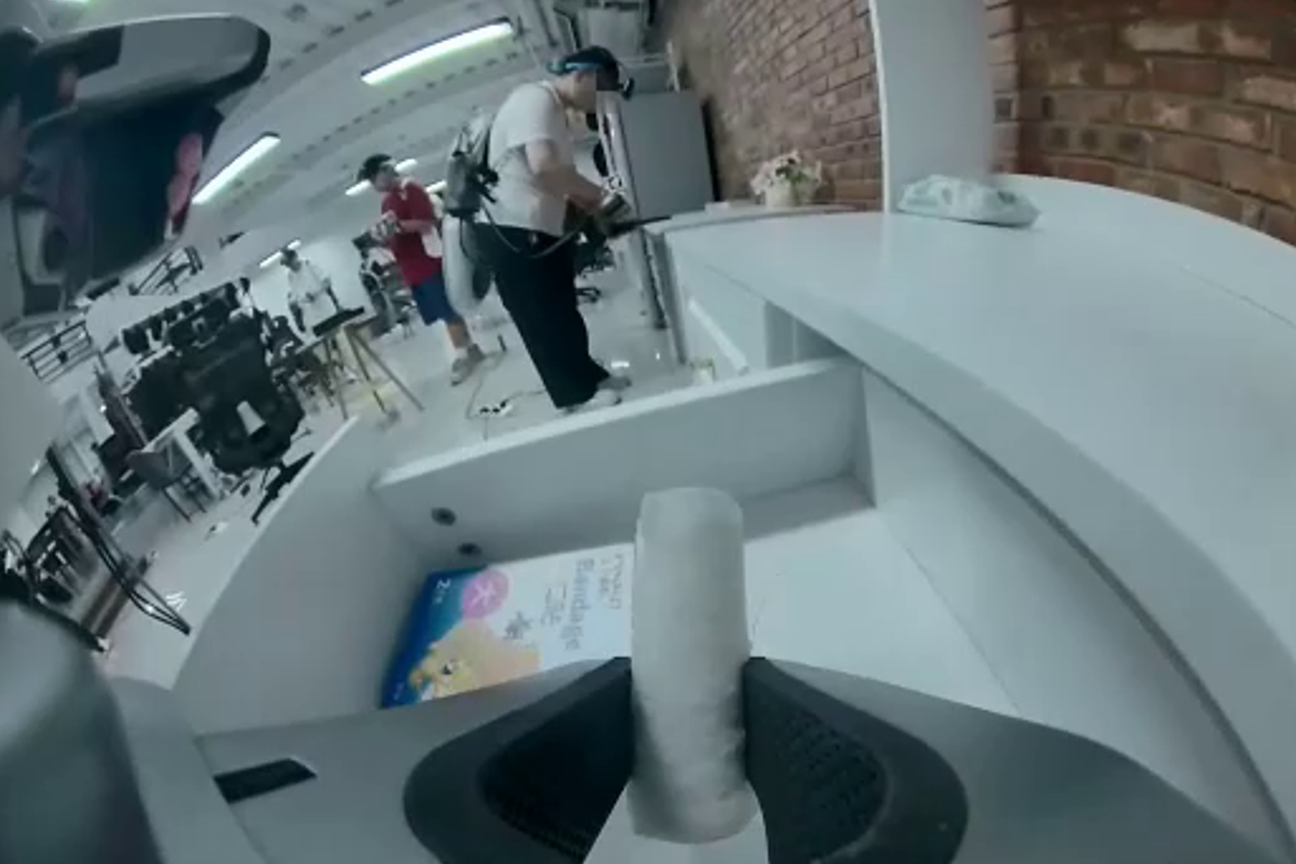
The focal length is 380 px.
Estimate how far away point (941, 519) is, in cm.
15.8
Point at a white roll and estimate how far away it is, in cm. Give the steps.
Position in the image: (688, 655)
Edge pixels: (632, 665), (744, 665)
Size in the image = 744 − 632 = 112 px
Real size ≈ 3.1 cm
Distance = focal length × real size ÷ size in the image = 380 × 3.1 ÷ 112 = 10.5 cm
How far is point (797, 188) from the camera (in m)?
1.055
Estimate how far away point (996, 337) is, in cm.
10.2
